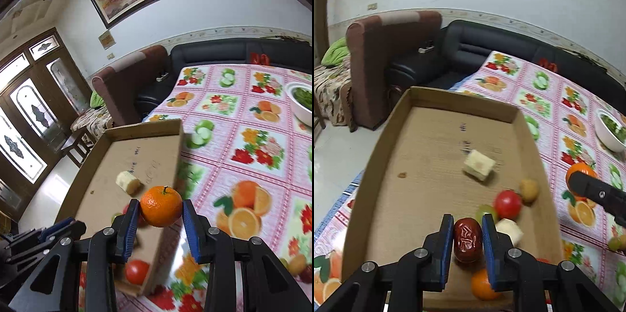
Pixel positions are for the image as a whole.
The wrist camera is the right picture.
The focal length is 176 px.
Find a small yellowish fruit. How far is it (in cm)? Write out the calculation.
Position in the image: (529, 189)
Endpoints: (529, 179), (529, 204)
Apparent size = 204 − 179 = 25 px
Real size ≈ 3.2 cm
Depth = focal length × real size ÷ apparent size = 176 × 3.2 ÷ 25 = 22.5 cm
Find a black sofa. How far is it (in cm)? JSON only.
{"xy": [476, 44], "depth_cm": 119.3}
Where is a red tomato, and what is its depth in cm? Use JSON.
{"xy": [507, 204], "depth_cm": 18.3}
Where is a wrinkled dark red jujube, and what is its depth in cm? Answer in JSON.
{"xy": [467, 241], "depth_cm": 10.7}
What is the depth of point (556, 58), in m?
1.066
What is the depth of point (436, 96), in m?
0.283
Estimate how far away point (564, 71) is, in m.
1.080
